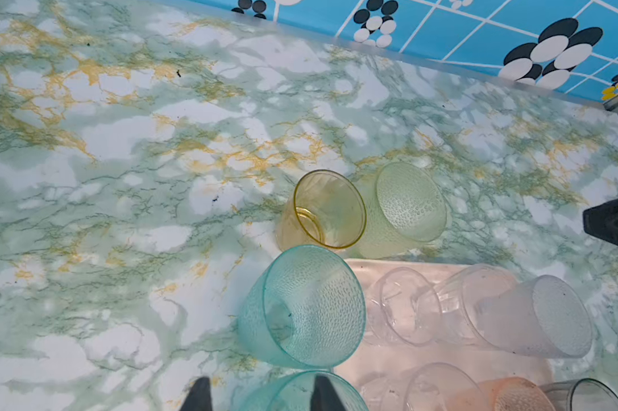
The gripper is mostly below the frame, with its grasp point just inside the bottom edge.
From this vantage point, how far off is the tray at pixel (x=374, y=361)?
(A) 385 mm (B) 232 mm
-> A
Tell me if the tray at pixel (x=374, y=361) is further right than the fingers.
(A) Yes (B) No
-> A
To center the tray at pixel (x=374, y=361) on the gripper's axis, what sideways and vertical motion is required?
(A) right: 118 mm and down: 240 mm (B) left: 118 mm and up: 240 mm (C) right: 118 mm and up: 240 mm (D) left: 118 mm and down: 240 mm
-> A
